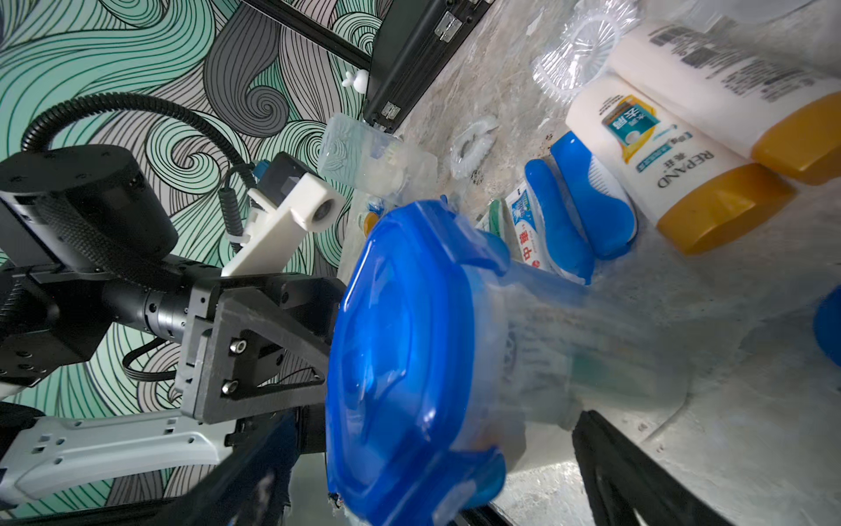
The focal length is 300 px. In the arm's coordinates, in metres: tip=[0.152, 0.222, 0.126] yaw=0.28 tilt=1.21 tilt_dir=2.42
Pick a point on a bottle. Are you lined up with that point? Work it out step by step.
Bottle: pixel (699, 190)
Spot straight below the gripper: (621, 423)
Gap right in the picture: about 0.068 m
Gap up in the picture: about 0.092 m
Picture right, in the arm's axes = (cos(yaw), sin(yaw)) = (cos(0.28), sin(0.28)) = (0.961, 0.276)
Picture up, in the arm's axes = (-sin(yaw), cos(yaw)) = (-0.276, 0.961)
Move = gap right * picture right + gap up * picture up = 0.068 * (0.961, 0.276) + 0.092 * (-0.276, 0.961) = (0.040, 0.107) m
New position = tip + move = (0.152, 0.222) + (0.040, 0.107) = (0.192, 0.329) m
Distance to move = sqrt(0.040^2 + 0.107^2) = 0.114 m
Lined up (within 0.02 m)? 0.114 >= 0.02, so no
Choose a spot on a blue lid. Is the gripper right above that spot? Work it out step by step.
Blue lid: pixel (404, 275)
Spot straight below the gripper: (621, 423)
Gap right in the picture: about 0.026 m, after correcting for the viewing angle (in raw pixels, the point is left of the landing spot)
Gap up in the picture: about 0.035 m
Picture right, in the arm's axes = (cos(yaw), sin(yaw)) = (cos(0.28), sin(0.28)) = (0.961, 0.276)
Picture up, in the arm's axes = (-sin(yaw), cos(yaw)) = (-0.276, 0.961)
Move = gap right * picture right + gap up * picture up = 0.026 * (0.961, 0.276) + 0.035 * (-0.276, 0.961) = (0.015, 0.041) m
New position = tip + move = (0.152, 0.222) + (0.015, 0.041) = (0.167, 0.263) m
Distance to move = sqrt(0.015^2 + 0.041^2) = 0.044 m
Lined up (within 0.02 m)? 0.044 >= 0.02, so no
